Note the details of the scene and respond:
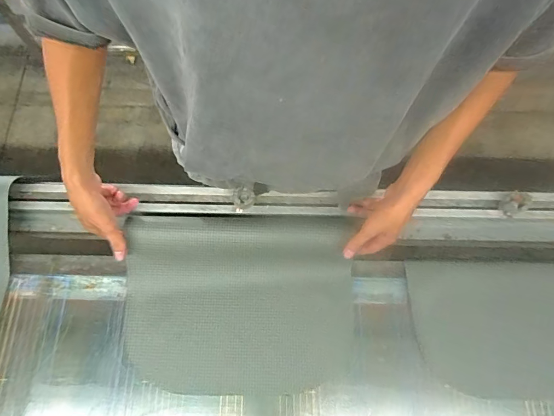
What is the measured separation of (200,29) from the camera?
10.70 inches

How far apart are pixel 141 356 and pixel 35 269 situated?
0.242 meters

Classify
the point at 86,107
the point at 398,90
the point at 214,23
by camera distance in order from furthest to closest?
1. the point at 86,107
2. the point at 398,90
3. the point at 214,23

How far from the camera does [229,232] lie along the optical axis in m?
0.637

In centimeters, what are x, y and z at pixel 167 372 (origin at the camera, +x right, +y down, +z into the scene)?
(-18.0, 27.0, 57.0)

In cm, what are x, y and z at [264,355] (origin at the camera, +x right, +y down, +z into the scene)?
(-2.1, 24.8, 59.0)

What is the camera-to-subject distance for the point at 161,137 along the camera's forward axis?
150.3cm

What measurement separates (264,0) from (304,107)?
0.125 m

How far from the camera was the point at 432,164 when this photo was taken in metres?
0.469

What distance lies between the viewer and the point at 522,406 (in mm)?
589

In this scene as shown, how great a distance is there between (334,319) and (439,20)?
0.475m

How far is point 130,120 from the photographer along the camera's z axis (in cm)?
146.7

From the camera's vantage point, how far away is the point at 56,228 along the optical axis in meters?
0.629

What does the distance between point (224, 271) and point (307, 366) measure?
21.1 cm

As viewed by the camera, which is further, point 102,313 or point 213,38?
point 102,313

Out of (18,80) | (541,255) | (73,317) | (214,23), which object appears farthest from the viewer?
(18,80)

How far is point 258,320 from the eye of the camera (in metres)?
0.609

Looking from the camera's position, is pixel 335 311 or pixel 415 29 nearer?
pixel 415 29

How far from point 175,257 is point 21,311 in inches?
10.63

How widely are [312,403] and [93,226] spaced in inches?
17.40

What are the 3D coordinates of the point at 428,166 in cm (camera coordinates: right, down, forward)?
(20.0, -5.5, 47.3)

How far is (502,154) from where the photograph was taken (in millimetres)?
1733
